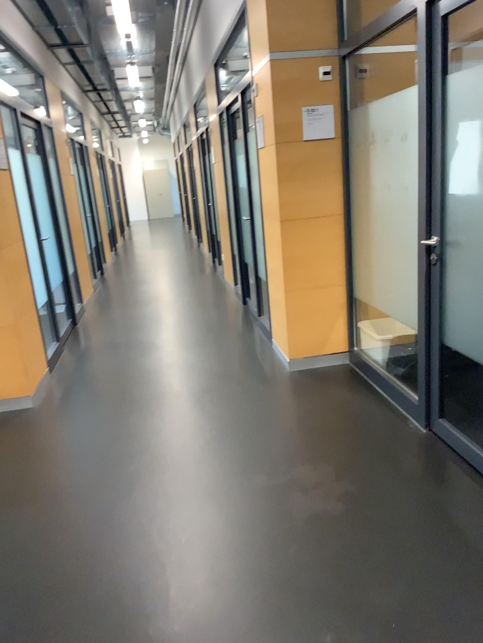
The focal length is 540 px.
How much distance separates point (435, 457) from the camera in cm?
262

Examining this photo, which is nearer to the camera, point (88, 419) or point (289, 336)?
point (88, 419)

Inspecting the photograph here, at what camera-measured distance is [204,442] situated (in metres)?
2.98

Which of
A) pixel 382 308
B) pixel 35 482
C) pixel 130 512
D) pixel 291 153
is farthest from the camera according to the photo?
pixel 382 308

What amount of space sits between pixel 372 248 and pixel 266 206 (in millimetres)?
794

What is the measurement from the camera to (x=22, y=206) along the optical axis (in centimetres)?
448

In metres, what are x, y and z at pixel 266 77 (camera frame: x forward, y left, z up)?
(3.42, -0.15, 1.54)

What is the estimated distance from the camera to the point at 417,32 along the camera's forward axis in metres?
2.44

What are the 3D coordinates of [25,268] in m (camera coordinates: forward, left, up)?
(3.77, 1.52, 0.36)

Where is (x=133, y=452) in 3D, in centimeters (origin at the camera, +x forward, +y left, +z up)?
(293, 59, -72)

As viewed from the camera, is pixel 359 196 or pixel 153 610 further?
pixel 359 196

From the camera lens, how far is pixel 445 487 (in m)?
2.38

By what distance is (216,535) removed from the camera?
219 centimetres

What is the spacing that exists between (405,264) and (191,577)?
253 centimetres

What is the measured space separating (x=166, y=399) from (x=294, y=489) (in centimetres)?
140

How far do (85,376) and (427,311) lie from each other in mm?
2652

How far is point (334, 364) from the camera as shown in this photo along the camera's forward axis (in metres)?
3.95

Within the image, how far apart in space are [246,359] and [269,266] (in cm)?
86

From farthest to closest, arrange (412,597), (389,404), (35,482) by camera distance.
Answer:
(389,404), (35,482), (412,597)

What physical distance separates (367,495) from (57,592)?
131 cm

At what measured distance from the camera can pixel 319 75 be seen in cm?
346

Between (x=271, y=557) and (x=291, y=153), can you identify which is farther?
(x=291, y=153)

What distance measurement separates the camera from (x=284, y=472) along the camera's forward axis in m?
2.61
